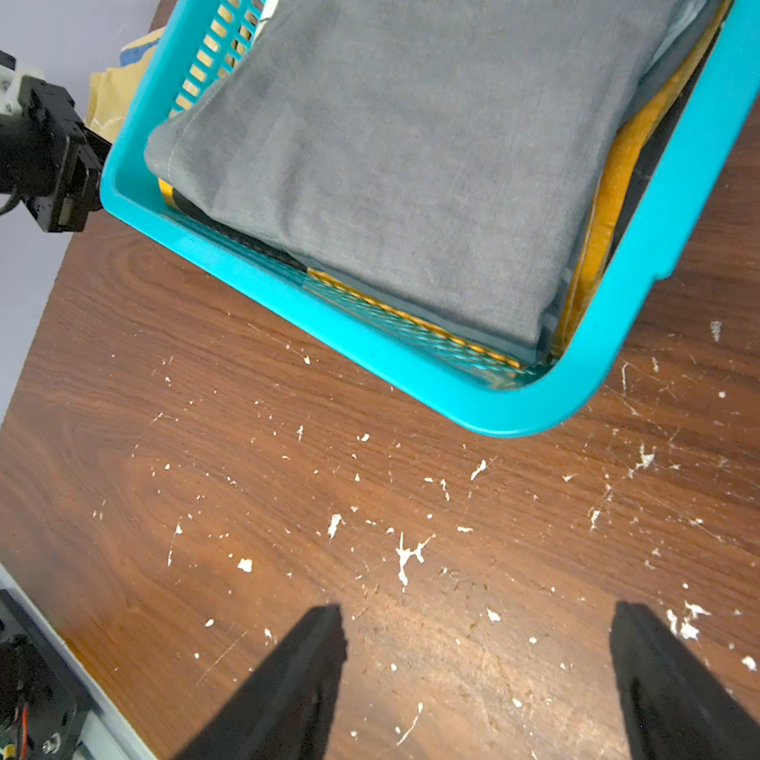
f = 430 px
Where does the basket @ (505, 401) sit laterally compared with the fingertips? Round it.

2 cm right

In the picture from the camera on the wrist, what's the up/down difference between the basket @ (505, 401) and the gripper's direction line? Round it.

2 cm up

how far forward along the gripper's axis is the basket @ (505, 401) relative to the finger tips
Round it.

approx. 6 cm

